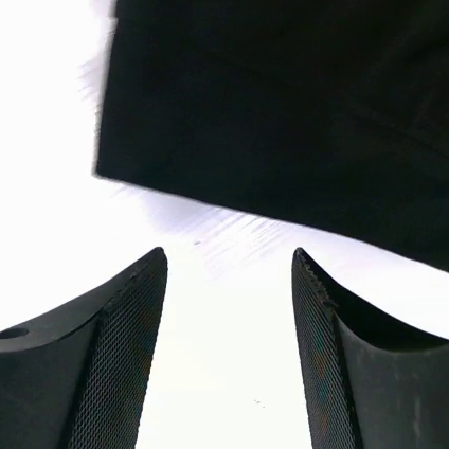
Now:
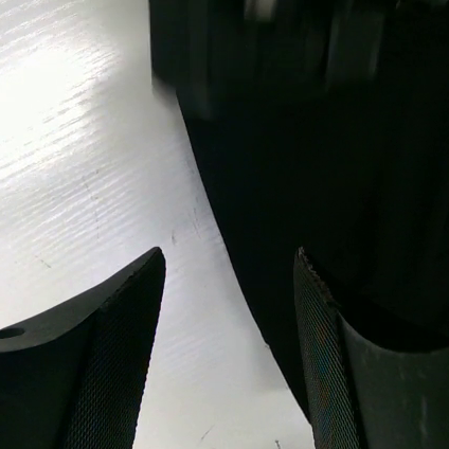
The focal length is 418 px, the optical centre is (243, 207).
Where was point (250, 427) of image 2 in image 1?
out of view
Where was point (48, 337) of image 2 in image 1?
on the gripper
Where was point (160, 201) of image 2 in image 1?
hidden
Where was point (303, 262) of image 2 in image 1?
on the gripper
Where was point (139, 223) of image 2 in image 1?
hidden
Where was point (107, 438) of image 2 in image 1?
on the gripper
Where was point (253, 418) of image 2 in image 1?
out of view
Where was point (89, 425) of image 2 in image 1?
on the gripper
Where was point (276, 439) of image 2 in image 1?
out of view
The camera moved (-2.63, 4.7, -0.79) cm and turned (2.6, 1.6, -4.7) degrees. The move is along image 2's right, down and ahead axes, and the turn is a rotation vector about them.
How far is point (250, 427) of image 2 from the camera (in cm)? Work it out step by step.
Same point in image 1: out of view, so can't triangulate
Depth ≈ 29.3 cm
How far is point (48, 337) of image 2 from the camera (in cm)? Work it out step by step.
Same point in image 1: it moves with the camera, so can't triangulate
Depth ≈ 7.1 cm
